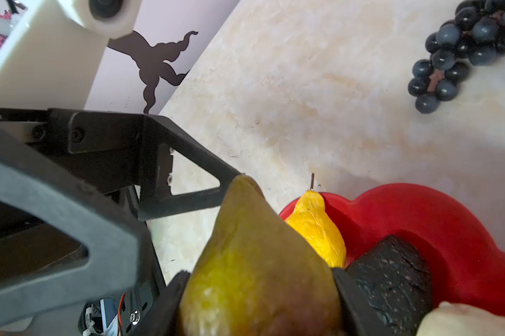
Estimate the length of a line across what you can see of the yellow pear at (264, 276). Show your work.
Physical span ~ 4.0 cm
Edge pixels: (190, 276), (332, 276)
Span in the image = 332 - 190 = 142 px
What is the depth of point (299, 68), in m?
0.383
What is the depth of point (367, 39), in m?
0.330
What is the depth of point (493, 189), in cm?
19.7
